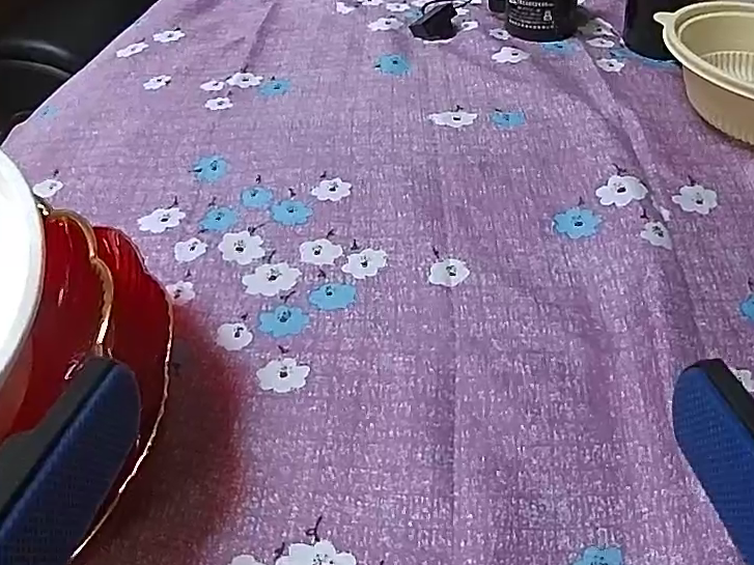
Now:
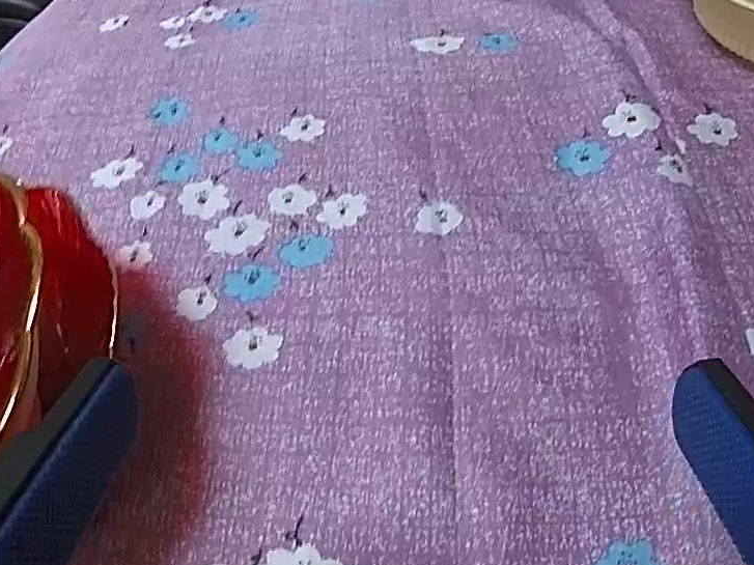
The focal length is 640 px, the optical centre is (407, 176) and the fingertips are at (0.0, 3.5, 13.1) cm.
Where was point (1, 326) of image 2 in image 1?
[70, 342]
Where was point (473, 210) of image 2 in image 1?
[479, 267]
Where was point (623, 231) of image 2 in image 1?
[609, 287]
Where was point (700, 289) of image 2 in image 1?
[671, 337]
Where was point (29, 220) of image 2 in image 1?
[98, 254]
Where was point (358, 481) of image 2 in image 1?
[371, 489]
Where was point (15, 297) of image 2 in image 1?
[86, 319]
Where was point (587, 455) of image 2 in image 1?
[567, 474]
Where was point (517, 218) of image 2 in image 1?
[516, 275]
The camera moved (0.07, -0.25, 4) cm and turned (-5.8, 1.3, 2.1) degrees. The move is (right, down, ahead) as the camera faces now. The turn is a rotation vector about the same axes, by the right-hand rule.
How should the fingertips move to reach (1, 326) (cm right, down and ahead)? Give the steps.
In image 1: (70, 342)
Lens distortion: too large to triangulate
Estimated depth ~ 14.9 cm
Right of the camera ~ -11.3 cm
Down from the camera ~ 4.2 cm
Offset = (right, down, depth) - fingertips = (-11.3, 4.2, 14.9) - (0.0, 3.5, 13.1) = (-11.3, 0.7, 1.8) cm
Between the fingers? no
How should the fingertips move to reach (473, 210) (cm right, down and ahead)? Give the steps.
In image 1: (479, 267)
Lens distortion: too large to triangulate
Estimated depth ~ 25.8 cm
Right of the camera = (x - centre x) * depth / focal length = (473 - 407) * 25.8 / 640 = 2.7 cm
Down from the camera = (y - centre y) * depth / focal length = (210 - 176) * 25.8 / 640 = 1.4 cm
Offset = (right, down, depth) - fingertips = (2.7, 1.4, 25.8) - (0.0, 3.5, 13.1) = (2.7, -2.1, 12.7) cm
Between the fingers? no
